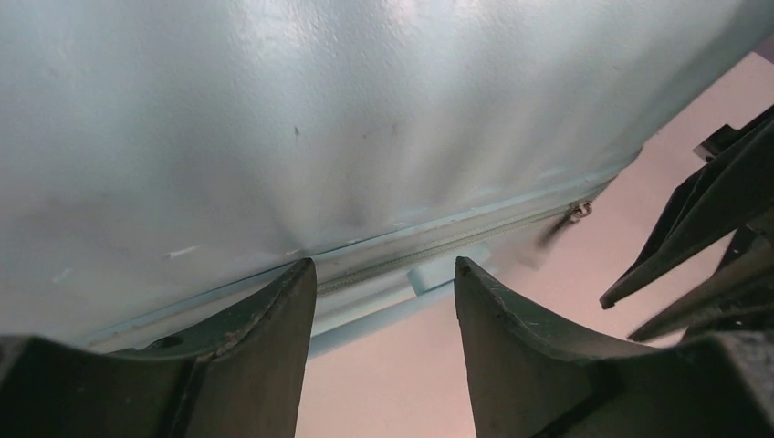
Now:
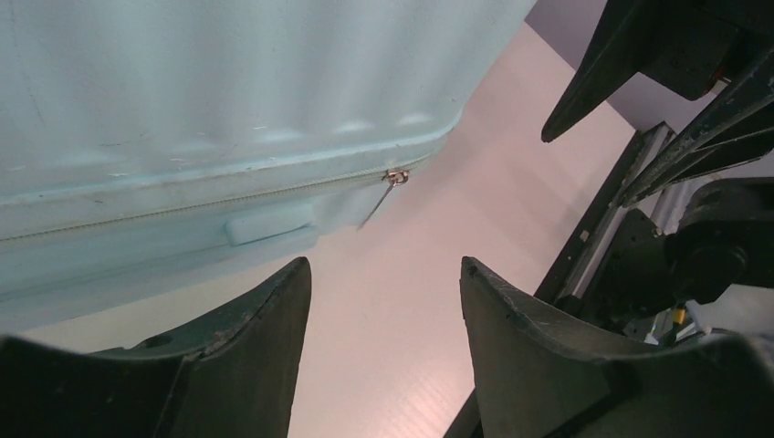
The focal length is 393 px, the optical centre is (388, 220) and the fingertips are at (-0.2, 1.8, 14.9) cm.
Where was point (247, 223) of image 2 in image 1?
[432, 266]
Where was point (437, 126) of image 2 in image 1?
[623, 158]
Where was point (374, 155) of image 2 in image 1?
[563, 192]
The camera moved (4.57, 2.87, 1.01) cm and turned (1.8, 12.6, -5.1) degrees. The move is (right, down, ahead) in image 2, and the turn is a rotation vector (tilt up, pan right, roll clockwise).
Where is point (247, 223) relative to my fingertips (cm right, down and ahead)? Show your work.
In image 1: (432, 266)
Lens distortion: small
With the camera's turn undone = (432, 266) rotated by (-1.8, -12.6, 5.1) degrees = (340, 279)
Shift in x = 340 - 247 = 93 px
Pixels from centre = 340 - 388 = -48 px
Depth = (focal length × move right - pixels from centre × move ahead) / shift = (393 × 4.57 - (-48) × 1.01) / 93 = (1796.01 - (-48.48)) / 93 = 1844.49 / 93 = 19.8 cm
Right of the camera = (x - centre x) × depth / focal length = (247 - 388) × 19.8 / 393 = -7.1 cm
Down from the camera = (y - centre y) × depth / focal length = (223 - 220) × 19.8 / 393 = 0.2 cm
From the fingertips = (right, down, depth) - fingertips = (-7.1, 0.2, 19.8) - (-0.2, 1.8, 14.9) = (-6.9, -1.6, 4.9) cm
If I closed now, would that point be between the fingertips? no
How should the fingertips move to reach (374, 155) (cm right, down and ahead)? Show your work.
In image 1: (563, 192)
Lens distortion: small
With the camera's turn undone = (563, 192) rotated by (-1.8, -12.6, 5.1) degrees = (468, 217)
Shift in x = 468 - 374 = 94 px
Pixels from centre = 468 - 388 = 80 px
Depth = (focal length × move right - pixels from centre × move ahead) / shift = (393 × 4.57 - 80 × 1.01) / 94 = (1796.01 - 80.8) / 94 = 1715.21 / 94 = 18.2 cm
Right of the camera = (x - centre x) × depth / focal length = (374 - 388) × 18.2 / 393 = -0.6 cm
Down from the camera = (y - centre y) × depth / focal length = (155 - 220) × 18.2 / 393 = -3.0 cm
From the fingertips = (right, down, depth) - fingertips = (-0.6, -3.0, 18.2) - (-0.2, 1.8, 14.9) = (-0.4, -4.8, 3.3) cm
If I closed now, would that point be between the fingertips? no
